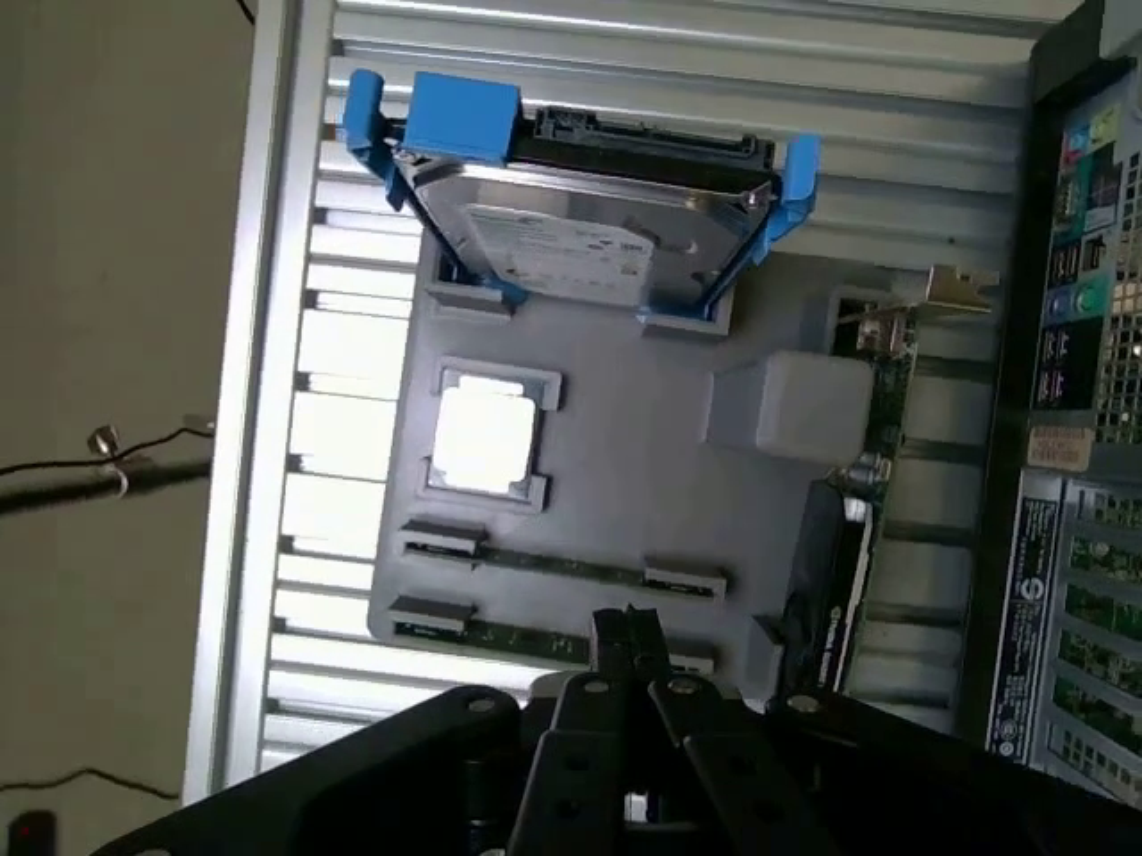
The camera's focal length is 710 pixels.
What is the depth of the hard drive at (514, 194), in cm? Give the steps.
Actual size ≈ 11.3 cm
Edges: (371, 170), (776, 239)
Apparent size = √((776 − 371)² + (239 − 170)²) = 411 px
Distance from the camera = focal length × actual size ÷ apparent size = 710 × 11.3 ÷ 411 = 19.5 cm
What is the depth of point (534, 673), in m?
0.336
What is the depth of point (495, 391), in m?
0.314
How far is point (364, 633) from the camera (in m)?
0.340
